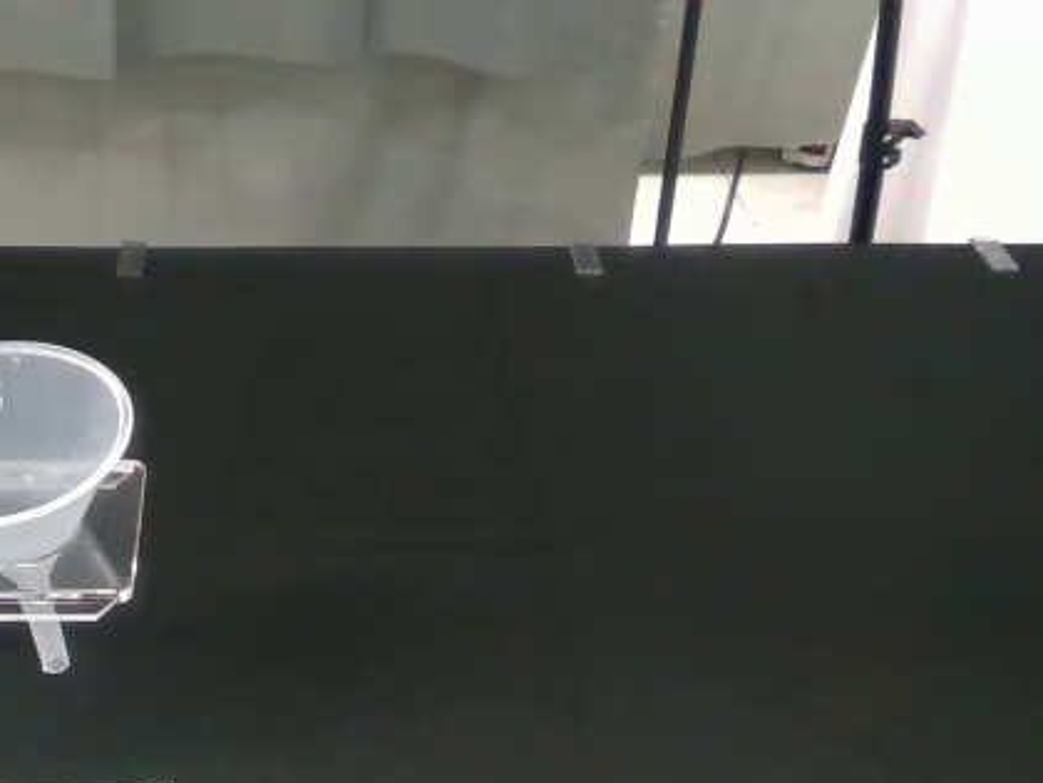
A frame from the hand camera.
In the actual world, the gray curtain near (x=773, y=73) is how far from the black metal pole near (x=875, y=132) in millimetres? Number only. 1234
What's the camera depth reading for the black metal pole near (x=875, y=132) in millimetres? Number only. 1227
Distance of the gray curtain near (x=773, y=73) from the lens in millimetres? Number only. 2354
